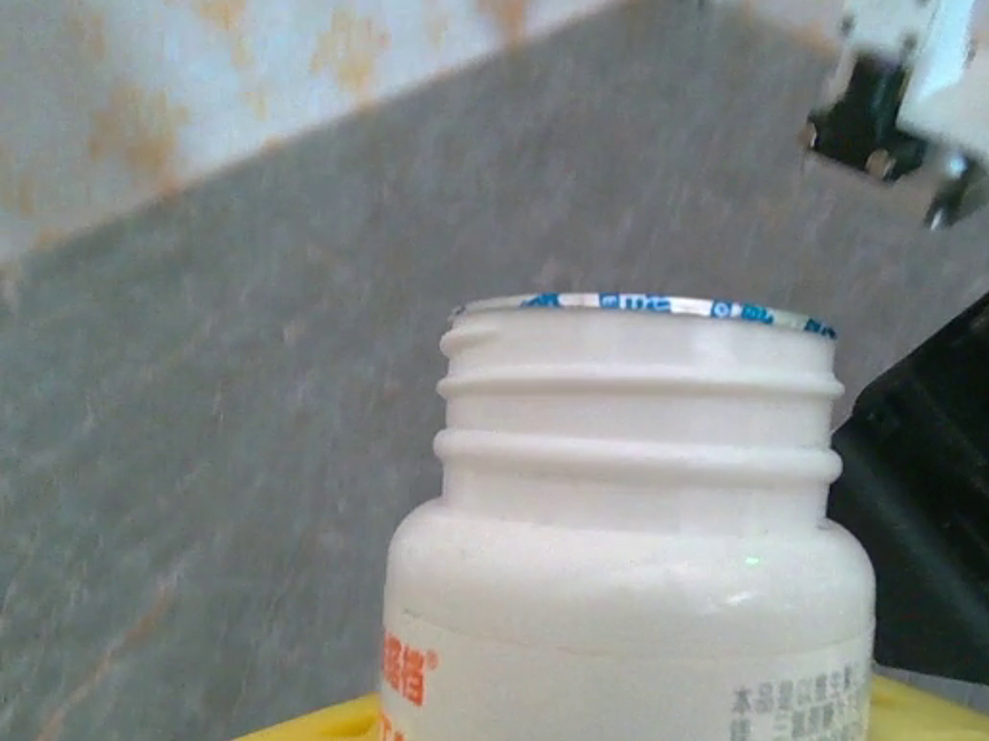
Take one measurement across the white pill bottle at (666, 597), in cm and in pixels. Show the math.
Real span ≈ 4.1 cm
Endpoints: (386, 587), (872, 606)
Span in the image = √((872 − 386)² + (606 − 587)²) = 486 px
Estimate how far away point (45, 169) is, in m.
0.406
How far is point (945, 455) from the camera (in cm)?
13.9
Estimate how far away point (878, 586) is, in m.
0.158
